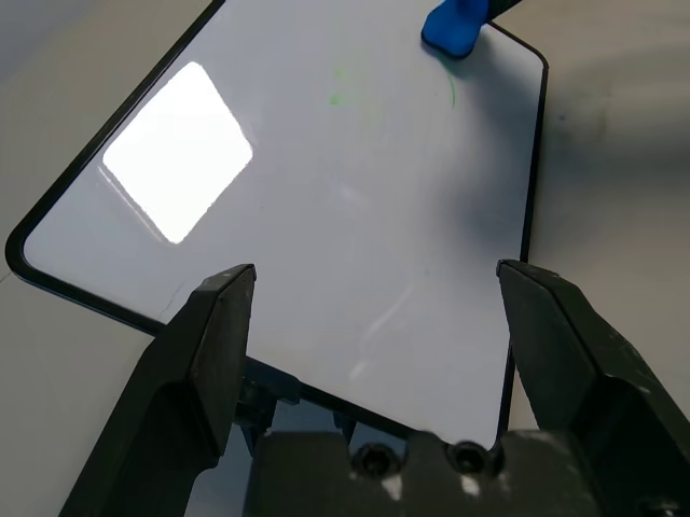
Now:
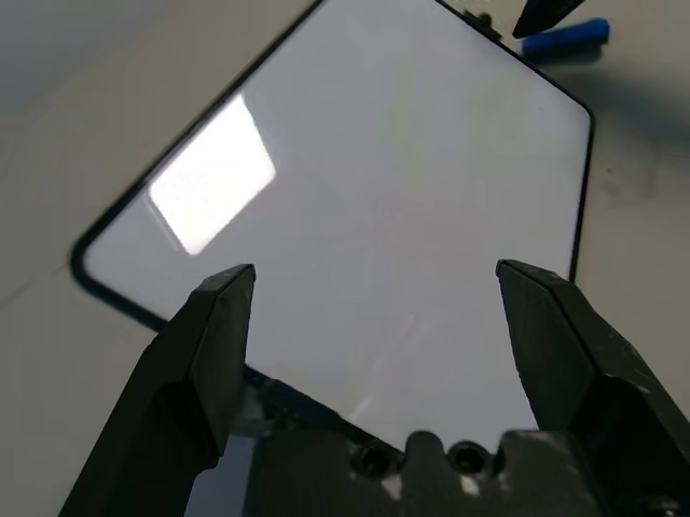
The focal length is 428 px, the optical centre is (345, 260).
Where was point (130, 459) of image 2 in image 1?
on the gripper
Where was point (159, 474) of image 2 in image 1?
on the gripper
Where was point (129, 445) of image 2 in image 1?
on the gripper
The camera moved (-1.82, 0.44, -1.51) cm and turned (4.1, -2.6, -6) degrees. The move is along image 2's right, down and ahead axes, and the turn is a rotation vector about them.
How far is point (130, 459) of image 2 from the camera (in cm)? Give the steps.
Same point in image 1: it moves with the camera, so can't triangulate
Depth by eye ~ 6.5 cm
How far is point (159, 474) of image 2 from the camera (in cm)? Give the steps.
Same point in image 1: it moves with the camera, so can't triangulate
Depth by eye ~ 7.3 cm
